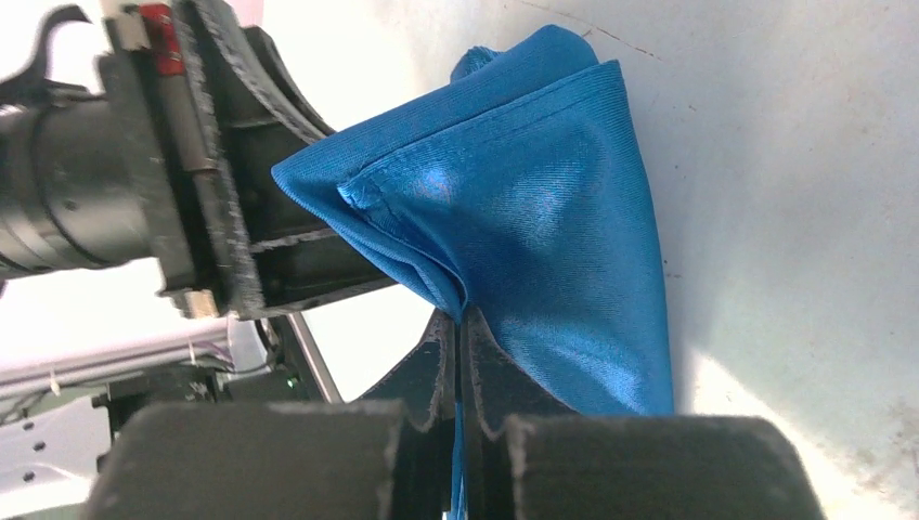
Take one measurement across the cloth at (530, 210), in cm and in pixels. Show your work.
Actual size ≈ 7.8 cm
Endpoints: (453, 316), (624, 83)
Apparent size = sqrt((624 - 453)^2 + (316 - 83)^2) = 289 px
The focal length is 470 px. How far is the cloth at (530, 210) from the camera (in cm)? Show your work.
Distance = focal length * actual size / apparent size = 470 * 7.8 / 289 = 12.7 cm
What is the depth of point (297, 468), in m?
0.031
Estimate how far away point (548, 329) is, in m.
0.136
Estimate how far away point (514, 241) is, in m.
0.129
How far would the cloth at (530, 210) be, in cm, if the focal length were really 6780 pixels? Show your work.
Distance = focal length * actual size / apparent size = 6780 * 7.8 / 289 = 183.0 cm
